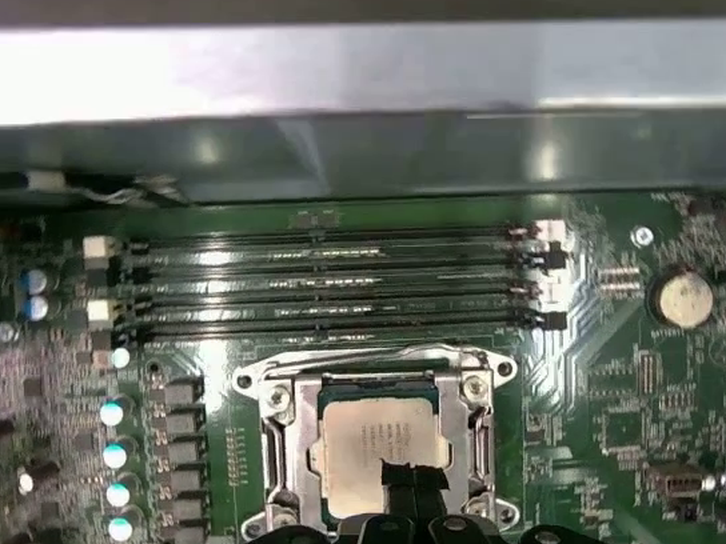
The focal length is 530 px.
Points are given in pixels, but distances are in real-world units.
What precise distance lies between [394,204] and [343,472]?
0.10 metres

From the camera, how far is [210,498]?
194mm

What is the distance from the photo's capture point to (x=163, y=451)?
0.629 feet

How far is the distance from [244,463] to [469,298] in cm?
10.2

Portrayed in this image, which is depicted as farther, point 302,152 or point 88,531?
point 88,531

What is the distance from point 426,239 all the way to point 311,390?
0.07 metres

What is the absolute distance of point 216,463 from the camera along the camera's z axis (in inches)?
7.61

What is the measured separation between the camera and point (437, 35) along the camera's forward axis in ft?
0.13

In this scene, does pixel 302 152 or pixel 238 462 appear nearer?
pixel 302 152

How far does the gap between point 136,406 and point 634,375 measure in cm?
18.5

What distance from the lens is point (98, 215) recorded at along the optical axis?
0.622 ft

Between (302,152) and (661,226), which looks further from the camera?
(661,226)

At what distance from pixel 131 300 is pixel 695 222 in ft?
0.67

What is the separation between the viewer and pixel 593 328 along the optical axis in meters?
0.19

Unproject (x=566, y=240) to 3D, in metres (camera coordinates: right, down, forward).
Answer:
(0.075, -0.012, 0.192)

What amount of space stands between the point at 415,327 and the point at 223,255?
0.240 ft

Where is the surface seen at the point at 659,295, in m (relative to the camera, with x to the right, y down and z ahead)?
(0.108, 0.008, 0.188)

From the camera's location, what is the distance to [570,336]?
0.19 meters

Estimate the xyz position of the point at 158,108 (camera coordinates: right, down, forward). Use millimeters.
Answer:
(-15, -12, 40)

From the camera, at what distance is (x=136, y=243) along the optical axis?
0.18m

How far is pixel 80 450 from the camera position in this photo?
192 mm
